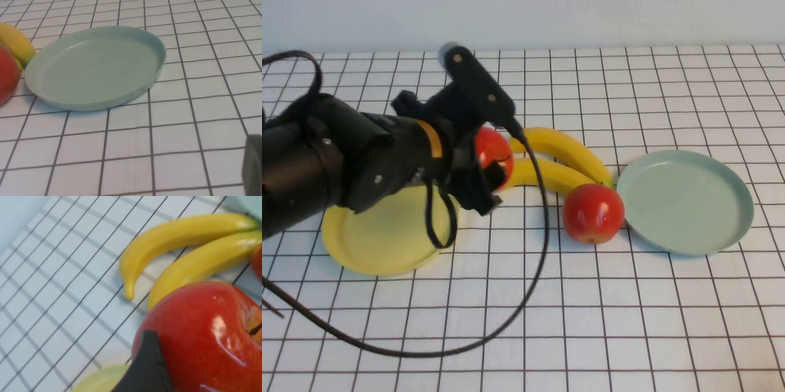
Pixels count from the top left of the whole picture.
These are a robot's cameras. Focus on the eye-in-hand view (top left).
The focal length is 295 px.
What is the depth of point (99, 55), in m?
0.47
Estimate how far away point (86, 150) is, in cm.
31.9
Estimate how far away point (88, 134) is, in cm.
33.9
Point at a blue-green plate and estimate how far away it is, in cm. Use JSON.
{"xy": [98, 67], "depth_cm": 44.1}
